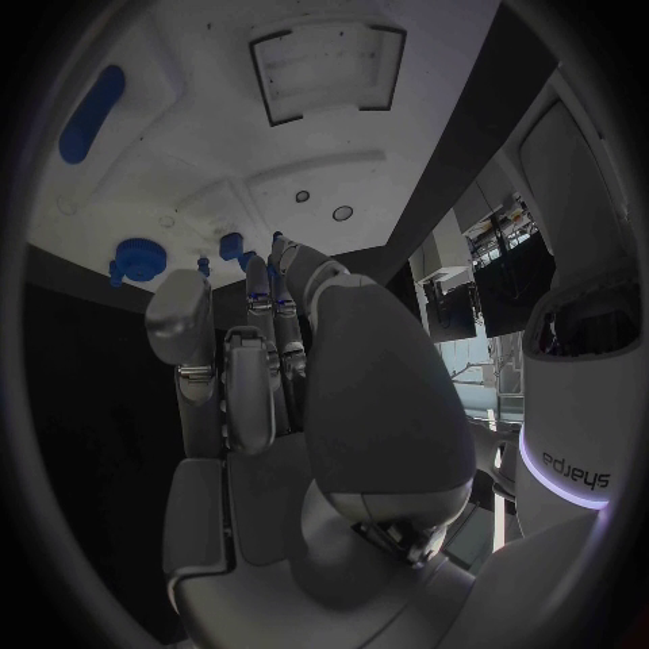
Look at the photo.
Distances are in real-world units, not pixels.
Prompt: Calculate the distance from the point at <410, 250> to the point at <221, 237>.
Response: About 32.8cm

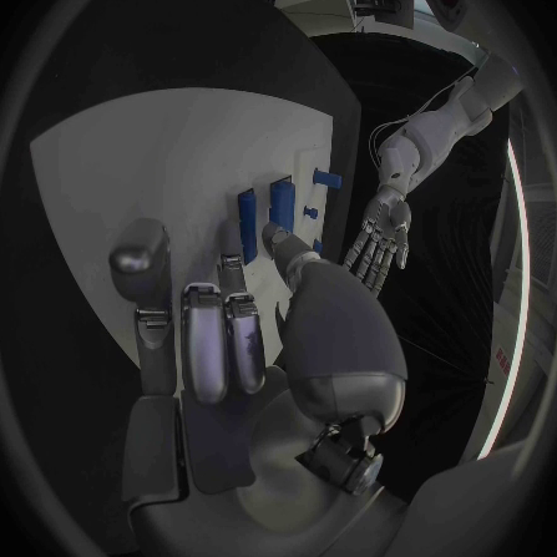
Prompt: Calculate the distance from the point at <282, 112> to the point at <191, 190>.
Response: About 13.0cm

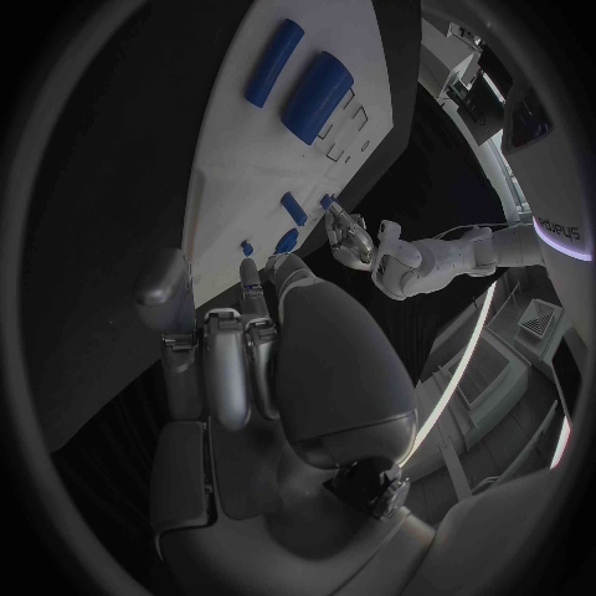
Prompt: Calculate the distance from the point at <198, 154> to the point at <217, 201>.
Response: About 3.7cm

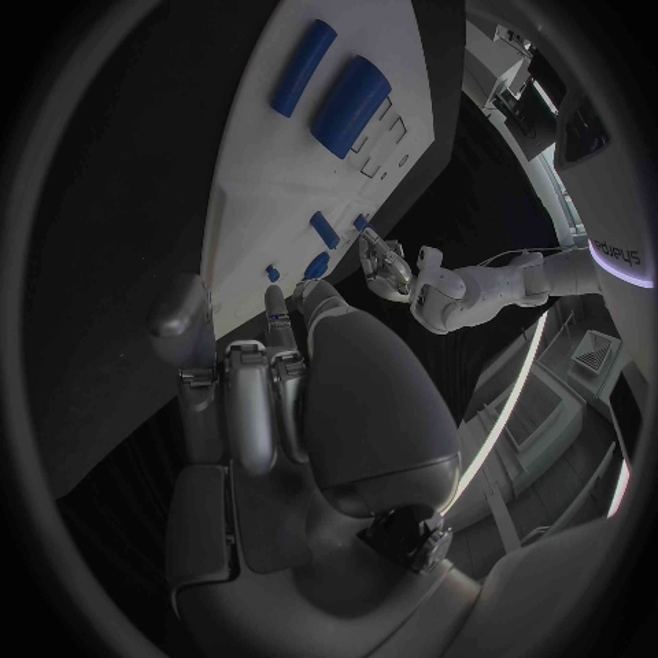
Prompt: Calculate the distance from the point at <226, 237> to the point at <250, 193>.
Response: About 3.2cm

